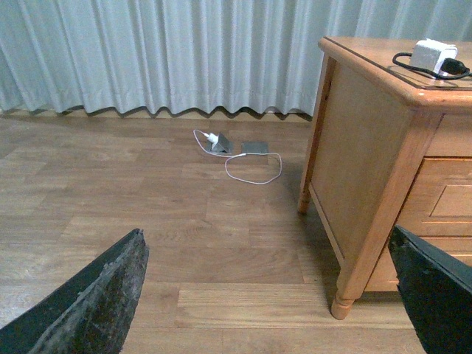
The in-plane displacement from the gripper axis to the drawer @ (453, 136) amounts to 0.277 meters to the right and 0.075 meters down.
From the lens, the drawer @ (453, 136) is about 0.385 meters away.
